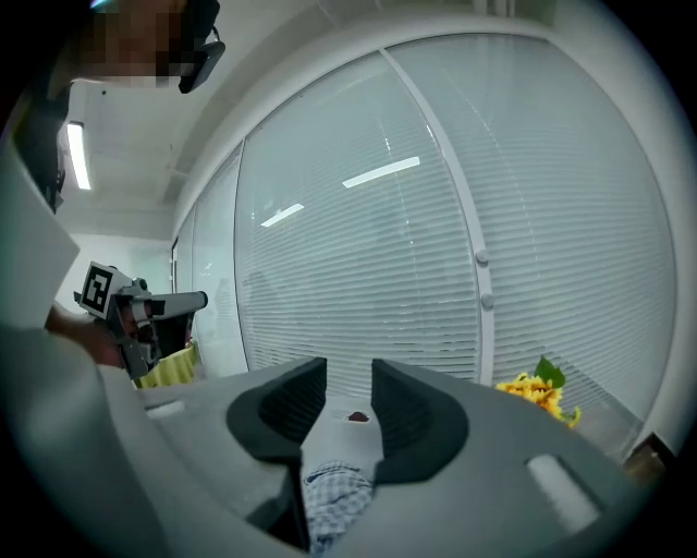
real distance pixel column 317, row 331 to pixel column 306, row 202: 51.3 cm
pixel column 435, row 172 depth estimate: 40.9 cm
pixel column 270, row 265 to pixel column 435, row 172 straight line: 73.5 cm
